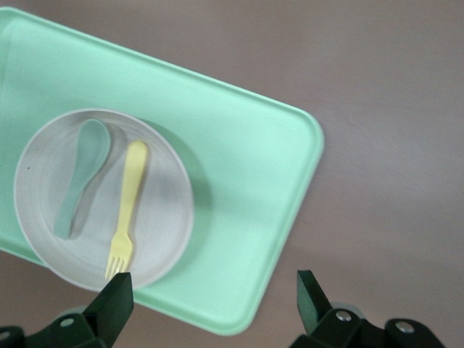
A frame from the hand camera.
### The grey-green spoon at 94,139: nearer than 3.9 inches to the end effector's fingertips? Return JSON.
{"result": false}

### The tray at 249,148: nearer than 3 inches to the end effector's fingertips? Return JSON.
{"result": false}

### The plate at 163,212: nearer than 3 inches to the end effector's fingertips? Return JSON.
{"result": false}

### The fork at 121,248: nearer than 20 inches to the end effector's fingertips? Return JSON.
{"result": true}

